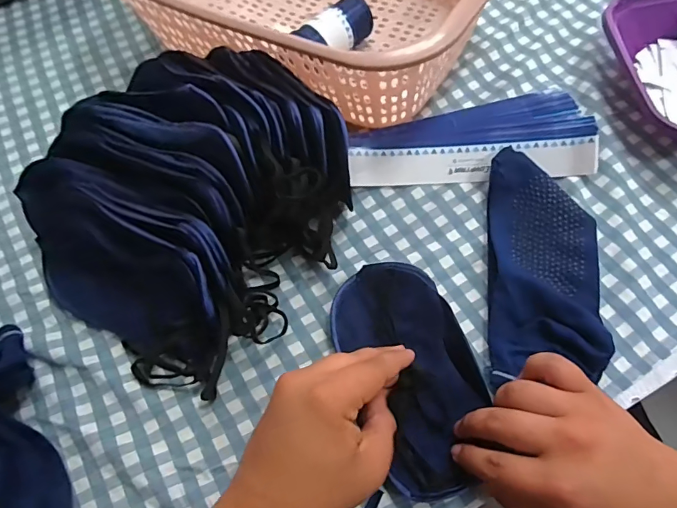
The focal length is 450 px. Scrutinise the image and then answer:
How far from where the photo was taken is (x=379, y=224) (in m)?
0.395

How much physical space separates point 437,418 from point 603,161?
0.888 ft

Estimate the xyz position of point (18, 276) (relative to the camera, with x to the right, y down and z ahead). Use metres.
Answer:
(-0.274, 0.024, 0.434)

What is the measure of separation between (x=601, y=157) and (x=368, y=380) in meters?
0.302

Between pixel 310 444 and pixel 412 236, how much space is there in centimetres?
20.8

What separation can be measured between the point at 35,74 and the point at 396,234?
0.449 m

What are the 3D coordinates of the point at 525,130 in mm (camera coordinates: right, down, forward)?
(170, -109, 399)

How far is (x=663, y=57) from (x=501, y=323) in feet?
1.108

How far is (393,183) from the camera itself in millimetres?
411

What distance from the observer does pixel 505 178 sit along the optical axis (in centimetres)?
36.9

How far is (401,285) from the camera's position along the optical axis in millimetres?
343

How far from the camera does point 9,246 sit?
45.3 cm

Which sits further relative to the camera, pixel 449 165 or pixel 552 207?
pixel 449 165

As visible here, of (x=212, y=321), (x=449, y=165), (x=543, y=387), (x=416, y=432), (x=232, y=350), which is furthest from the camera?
(x=449, y=165)

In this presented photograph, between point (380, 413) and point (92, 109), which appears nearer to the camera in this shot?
point (380, 413)

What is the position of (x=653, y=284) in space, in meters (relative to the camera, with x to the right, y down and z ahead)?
(0.250, 0.024, 0.324)

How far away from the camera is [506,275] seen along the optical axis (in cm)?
32.8

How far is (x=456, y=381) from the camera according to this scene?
31.1 cm

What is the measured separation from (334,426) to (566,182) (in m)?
0.294

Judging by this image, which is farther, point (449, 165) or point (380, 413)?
point (449, 165)

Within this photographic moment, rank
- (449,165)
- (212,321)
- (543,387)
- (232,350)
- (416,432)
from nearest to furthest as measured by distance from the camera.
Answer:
(543,387)
(416,432)
(212,321)
(232,350)
(449,165)

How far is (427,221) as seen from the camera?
389 millimetres

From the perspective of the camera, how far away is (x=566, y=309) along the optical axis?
0.993ft
